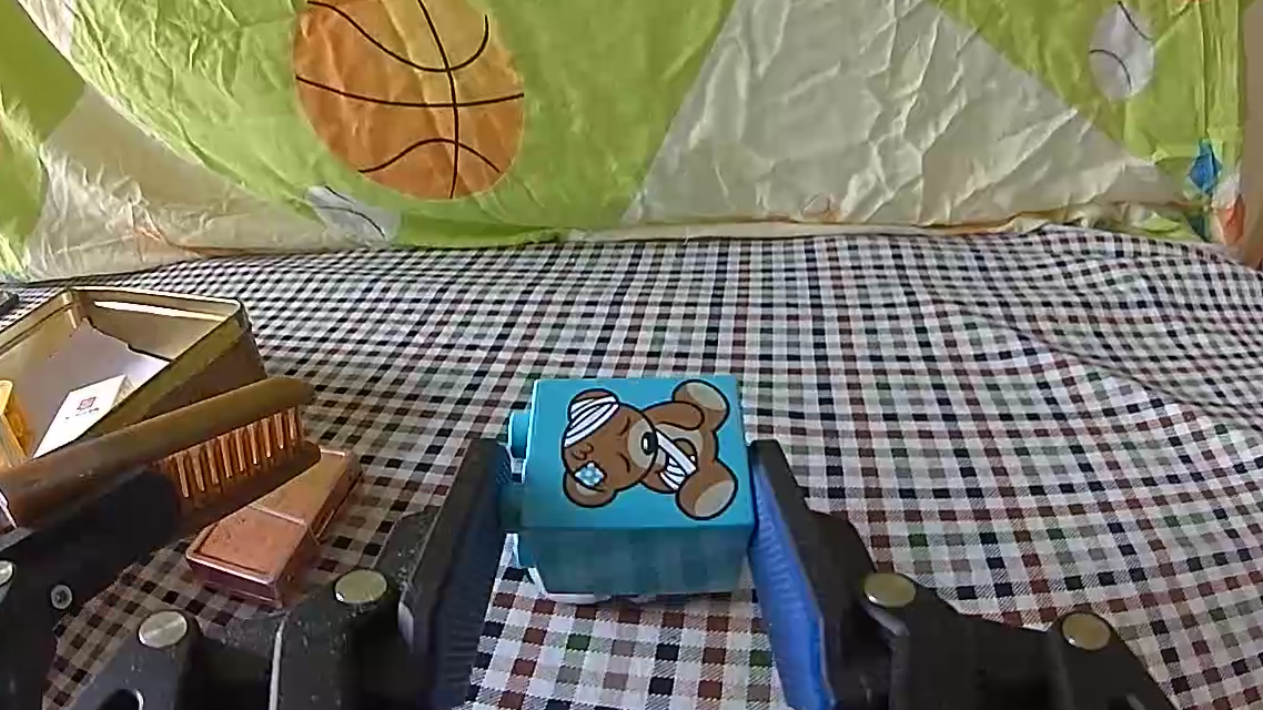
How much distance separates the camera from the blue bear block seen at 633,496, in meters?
0.107 m
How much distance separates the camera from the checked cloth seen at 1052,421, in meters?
0.252 m
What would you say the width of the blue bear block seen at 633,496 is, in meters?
0.039 m
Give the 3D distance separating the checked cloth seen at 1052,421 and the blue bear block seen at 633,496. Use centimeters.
23.9 cm
